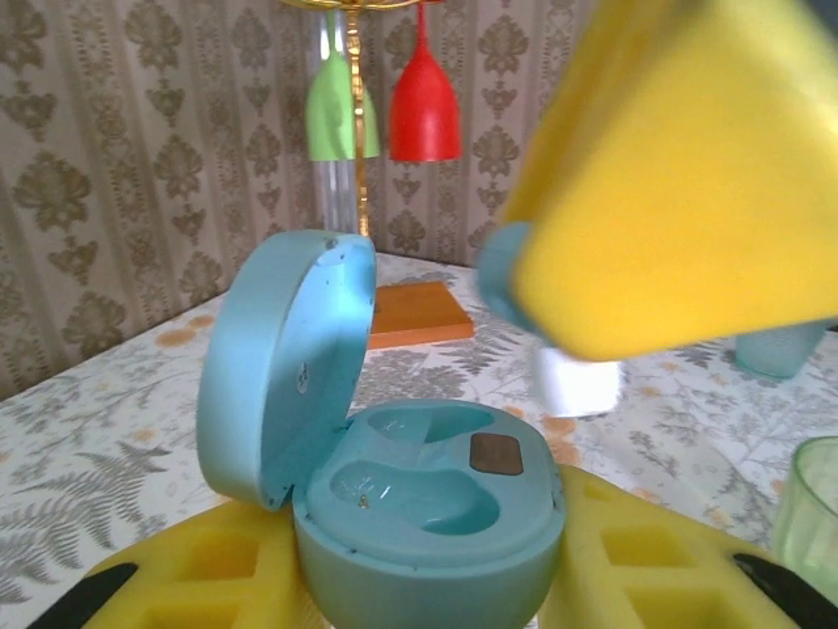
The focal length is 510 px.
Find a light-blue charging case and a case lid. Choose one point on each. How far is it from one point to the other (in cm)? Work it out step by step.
Light-blue charging case: pixel (426, 501), depth: about 7.3 cm
Case lid: pixel (252, 409), depth: about 5.7 cm
Gap across the image: about 2.5 cm
Depth gap = 7.3 - 5.7 = 1.6 cm
Total distance = sqrt(gap across the image^2 + depth gap^2) = sqrt(2.5^2 + 1.6^2) = 3.0 cm
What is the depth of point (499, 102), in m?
0.69
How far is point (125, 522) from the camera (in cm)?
32.5
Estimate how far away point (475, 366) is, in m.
0.50
